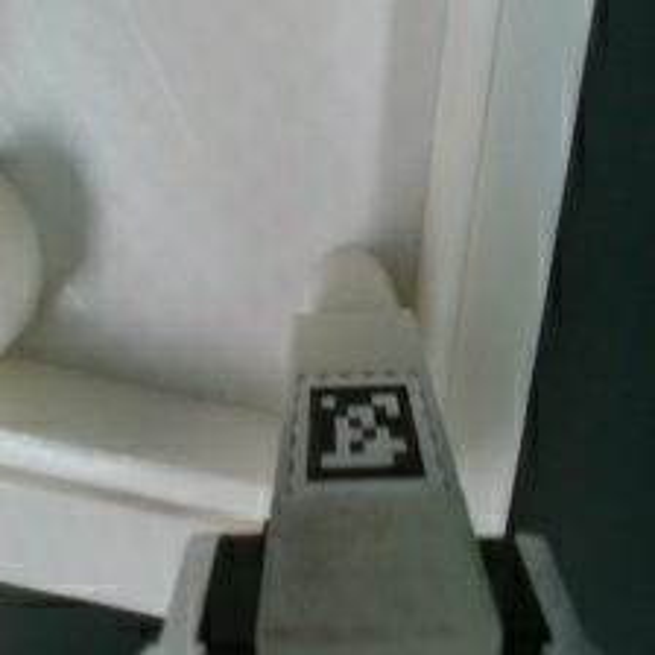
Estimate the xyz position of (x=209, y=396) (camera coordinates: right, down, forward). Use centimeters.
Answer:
(-4.1, 1.4, 15.4)

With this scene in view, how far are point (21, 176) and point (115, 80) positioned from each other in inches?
1.37

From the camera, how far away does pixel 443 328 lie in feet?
0.400

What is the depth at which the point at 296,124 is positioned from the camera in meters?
0.137

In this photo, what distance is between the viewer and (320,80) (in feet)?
0.441

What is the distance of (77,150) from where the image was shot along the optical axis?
139mm

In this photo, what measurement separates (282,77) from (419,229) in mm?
49

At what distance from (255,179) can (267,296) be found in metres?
0.021

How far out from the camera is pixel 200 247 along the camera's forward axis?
0.474 feet

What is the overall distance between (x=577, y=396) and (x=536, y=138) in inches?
2.65

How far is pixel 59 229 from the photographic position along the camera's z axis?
14.3cm

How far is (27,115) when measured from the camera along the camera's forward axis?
0.136m

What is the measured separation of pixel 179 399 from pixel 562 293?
126 mm

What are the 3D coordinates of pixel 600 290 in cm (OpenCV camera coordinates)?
(8.6, -0.6, 14.9)

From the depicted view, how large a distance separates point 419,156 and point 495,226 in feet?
0.100

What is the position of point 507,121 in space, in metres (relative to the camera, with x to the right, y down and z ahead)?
(0.042, -0.027, 0.111)

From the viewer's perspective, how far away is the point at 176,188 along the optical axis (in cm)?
14.1

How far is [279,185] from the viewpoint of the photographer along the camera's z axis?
14.0cm
